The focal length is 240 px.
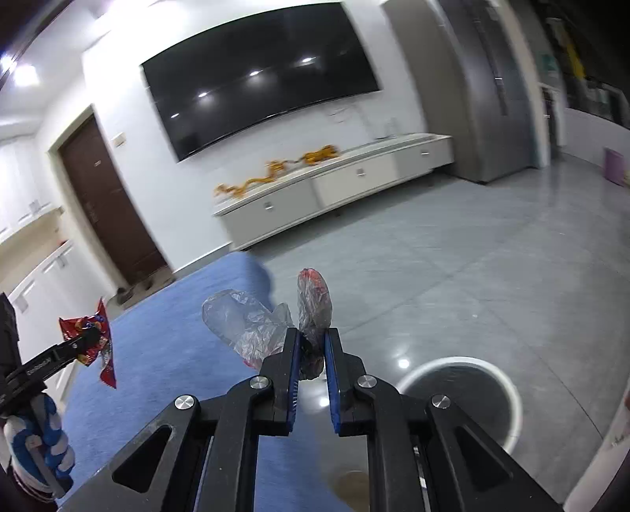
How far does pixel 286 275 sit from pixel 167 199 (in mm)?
1076

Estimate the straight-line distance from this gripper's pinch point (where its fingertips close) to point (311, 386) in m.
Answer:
0.684

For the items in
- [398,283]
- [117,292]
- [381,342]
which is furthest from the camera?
[117,292]

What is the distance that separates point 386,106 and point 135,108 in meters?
1.904

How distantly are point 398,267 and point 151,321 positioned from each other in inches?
38.54

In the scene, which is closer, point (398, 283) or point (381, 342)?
point (381, 342)

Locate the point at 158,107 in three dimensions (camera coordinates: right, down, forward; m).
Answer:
(-1.006, -1.094, 1.064)

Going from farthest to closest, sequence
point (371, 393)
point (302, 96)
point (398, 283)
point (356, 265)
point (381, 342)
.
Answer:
point (302, 96)
point (356, 265)
point (398, 283)
point (381, 342)
point (371, 393)

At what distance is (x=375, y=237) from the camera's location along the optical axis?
133.0 centimetres

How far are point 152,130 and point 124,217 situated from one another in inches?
45.47

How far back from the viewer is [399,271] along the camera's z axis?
3.392 feet

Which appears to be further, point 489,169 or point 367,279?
point 489,169

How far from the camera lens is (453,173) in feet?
5.446

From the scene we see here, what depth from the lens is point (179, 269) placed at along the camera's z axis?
1.765m

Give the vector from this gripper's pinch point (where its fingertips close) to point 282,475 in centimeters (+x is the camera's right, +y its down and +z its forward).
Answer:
(-2.6, 13.7, 2.4)

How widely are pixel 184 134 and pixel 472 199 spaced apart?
1.960 m

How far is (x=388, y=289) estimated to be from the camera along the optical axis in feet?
3.184

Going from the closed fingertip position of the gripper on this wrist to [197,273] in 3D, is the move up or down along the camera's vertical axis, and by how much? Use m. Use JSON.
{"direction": "up", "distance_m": 0.036}

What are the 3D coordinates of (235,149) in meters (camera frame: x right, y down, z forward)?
(-0.521, -0.851, 1.449)

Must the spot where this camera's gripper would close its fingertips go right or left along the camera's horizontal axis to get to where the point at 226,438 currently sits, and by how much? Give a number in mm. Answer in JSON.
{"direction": "left", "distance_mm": 25}

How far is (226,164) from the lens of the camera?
148.2 centimetres

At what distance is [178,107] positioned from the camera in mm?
1117

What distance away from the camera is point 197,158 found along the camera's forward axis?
1403mm

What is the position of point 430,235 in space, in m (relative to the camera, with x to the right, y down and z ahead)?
(0.629, -0.202, 1.163)

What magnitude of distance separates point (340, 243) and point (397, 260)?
0.398 m

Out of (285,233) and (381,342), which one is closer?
(381,342)

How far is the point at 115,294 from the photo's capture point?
2.025 m
